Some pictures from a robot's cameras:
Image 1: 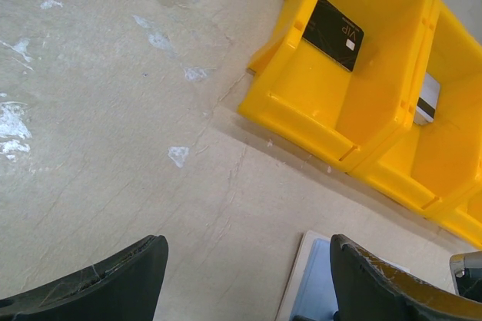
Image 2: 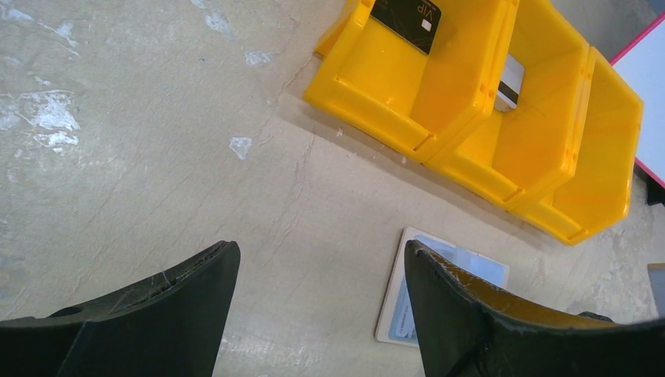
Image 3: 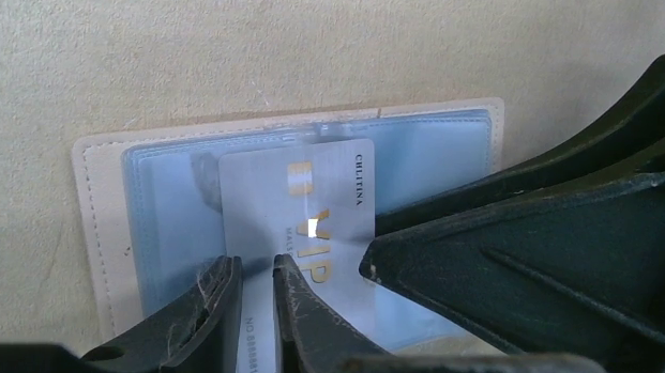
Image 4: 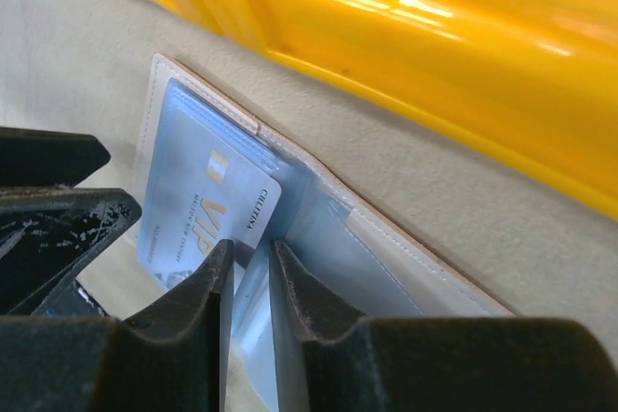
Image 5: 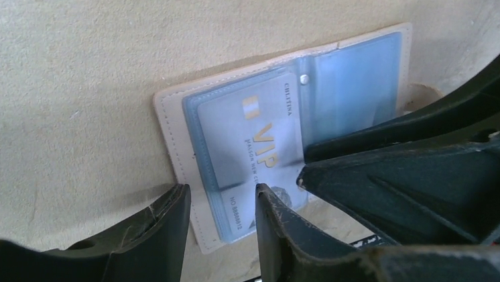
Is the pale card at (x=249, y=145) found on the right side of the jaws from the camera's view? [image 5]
yes
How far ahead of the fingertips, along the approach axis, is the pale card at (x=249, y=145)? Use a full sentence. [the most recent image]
Along the tool axis, the pale card at (x=249, y=145) sits beyond the tool tip by 26 millimeters.
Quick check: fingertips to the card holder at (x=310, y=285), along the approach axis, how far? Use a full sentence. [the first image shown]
The gripper's remaining advance to be level with the card holder at (x=310, y=285) is 60 millimeters.
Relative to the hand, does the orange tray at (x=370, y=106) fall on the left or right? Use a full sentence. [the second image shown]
With the gripper as reference, the orange tray at (x=370, y=106) sits to the right.
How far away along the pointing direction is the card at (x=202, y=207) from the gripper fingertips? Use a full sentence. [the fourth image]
The along-axis distance from the fingertips to the card at (x=202, y=207) works out to 19 millimeters.
